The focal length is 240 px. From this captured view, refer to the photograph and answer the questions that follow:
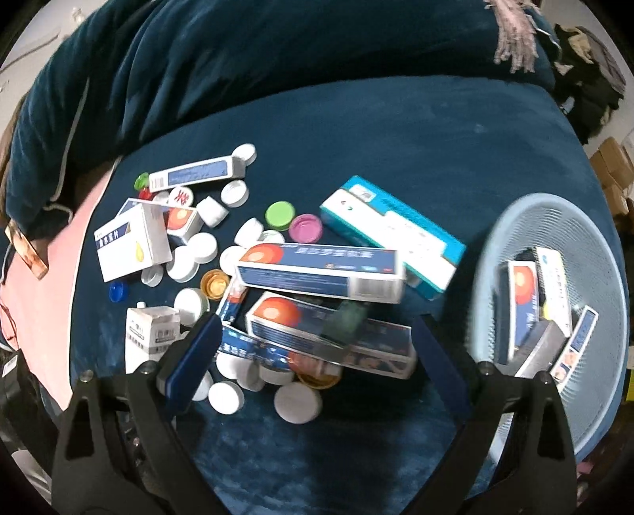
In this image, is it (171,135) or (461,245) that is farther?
(171,135)

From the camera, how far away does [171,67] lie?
231mm

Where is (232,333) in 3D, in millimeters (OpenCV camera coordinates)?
(-66, 65, 182)

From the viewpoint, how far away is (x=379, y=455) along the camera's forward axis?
5.86 inches

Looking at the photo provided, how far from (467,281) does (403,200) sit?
10.6 centimetres

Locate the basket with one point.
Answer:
(594, 400)

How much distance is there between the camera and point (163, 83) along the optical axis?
9.83 inches

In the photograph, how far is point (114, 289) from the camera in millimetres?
227

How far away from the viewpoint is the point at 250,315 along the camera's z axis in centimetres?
17.5

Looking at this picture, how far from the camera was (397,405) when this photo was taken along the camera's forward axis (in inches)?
6.55

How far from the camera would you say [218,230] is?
0.814ft

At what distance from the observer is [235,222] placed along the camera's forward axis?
0.25 metres

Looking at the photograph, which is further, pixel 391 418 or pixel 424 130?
pixel 424 130

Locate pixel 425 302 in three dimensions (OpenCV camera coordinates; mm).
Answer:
(99, 43, 196)

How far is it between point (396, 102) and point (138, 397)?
40.8 centimetres

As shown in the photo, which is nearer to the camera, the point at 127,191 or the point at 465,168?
the point at 465,168

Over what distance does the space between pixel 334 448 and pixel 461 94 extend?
1.717 ft

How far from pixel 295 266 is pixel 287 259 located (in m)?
0.01
